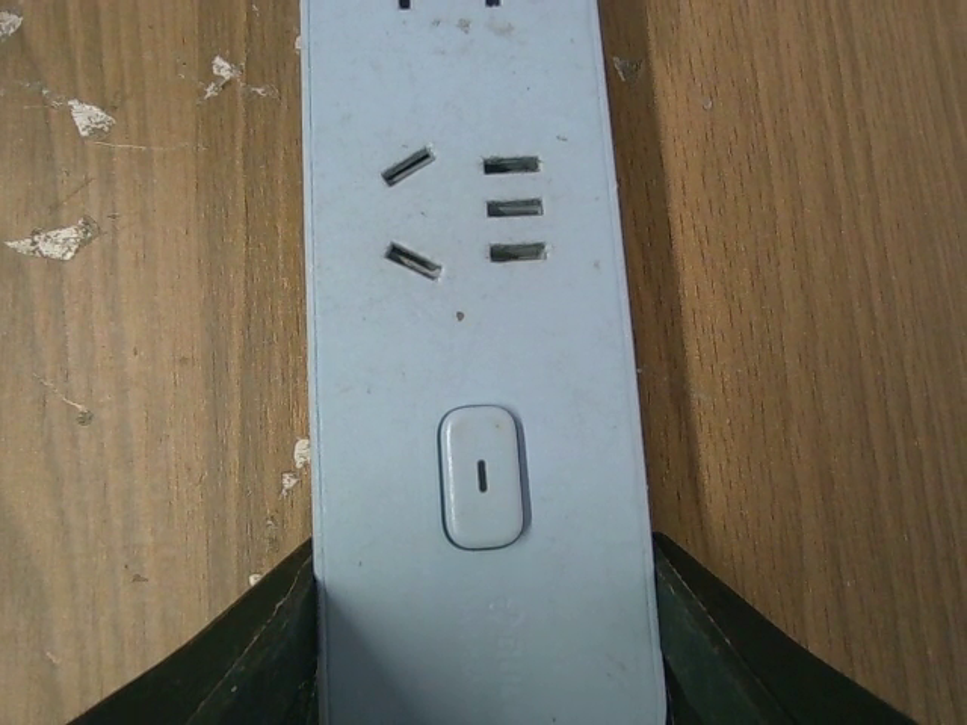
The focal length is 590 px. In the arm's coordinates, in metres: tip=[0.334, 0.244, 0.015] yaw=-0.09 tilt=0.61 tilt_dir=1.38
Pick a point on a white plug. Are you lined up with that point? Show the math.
White plug: at (485, 567)
Spot straight below the gripper: (488, 567)
Gap right in the image ≈ -0.001 m
Gap up in the image ≈ 0.004 m
Image right, in the arm's axes = (cos(yaw), sin(yaw)) = (cos(-0.09), sin(-0.09)) = (0.996, -0.090)
Image up, in the arm's axes = (-sin(yaw), cos(yaw)) = (0.090, 0.996)
Move = gap right × image right + gap up × image up = -0.001 × (0.996, -0.090) + 0.004 × (0.090, 0.996) = (-0.001, 0.004) m
Goal = tip + move = (0.334, 0.244) + (-0.001, 0.004) = (0.333, 0.248) m
Length of the move = √((-0.001)² + 0.004²) = 0.004 m
Lined up (within 0.02 m)? 0.004 < 0.02, so yes
